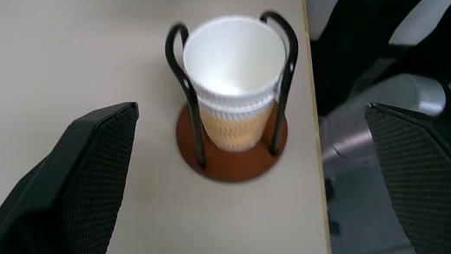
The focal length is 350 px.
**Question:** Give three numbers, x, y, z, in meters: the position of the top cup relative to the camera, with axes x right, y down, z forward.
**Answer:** [0.015, -0.025, 0.248]

